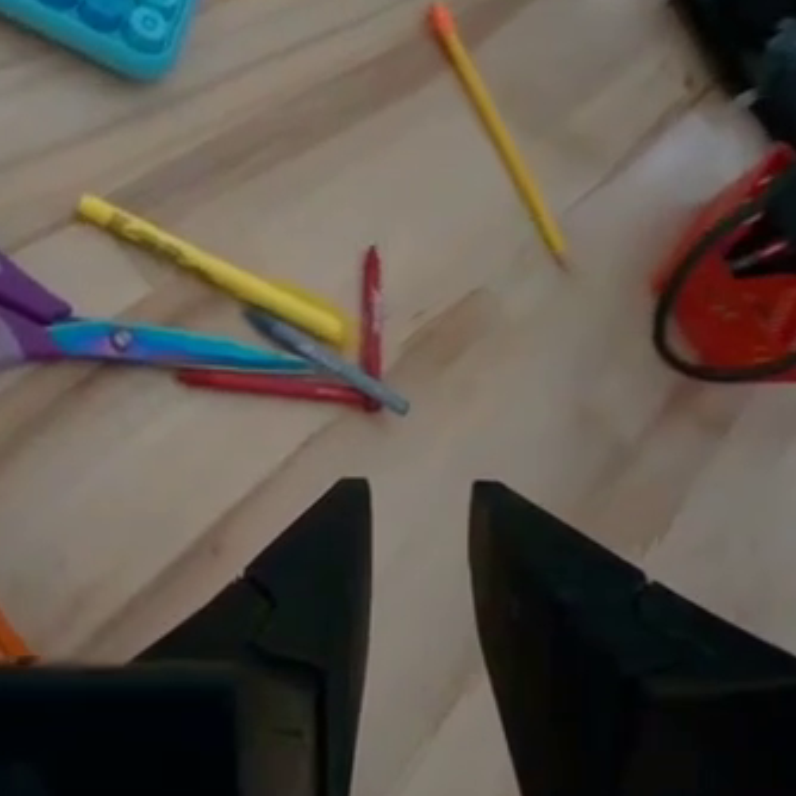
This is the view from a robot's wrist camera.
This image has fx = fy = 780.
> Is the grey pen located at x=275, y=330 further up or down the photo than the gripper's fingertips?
up
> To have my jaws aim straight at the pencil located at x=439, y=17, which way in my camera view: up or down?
up
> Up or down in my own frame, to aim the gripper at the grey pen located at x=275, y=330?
down
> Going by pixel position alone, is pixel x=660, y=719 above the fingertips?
no
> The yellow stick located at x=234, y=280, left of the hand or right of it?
left
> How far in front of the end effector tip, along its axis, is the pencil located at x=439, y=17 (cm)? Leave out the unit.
41.6
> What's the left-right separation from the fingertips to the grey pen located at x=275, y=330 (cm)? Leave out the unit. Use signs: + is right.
-4.9
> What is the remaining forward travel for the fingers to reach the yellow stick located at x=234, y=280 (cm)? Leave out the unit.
24.4
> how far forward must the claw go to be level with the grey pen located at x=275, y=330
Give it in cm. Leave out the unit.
24.4
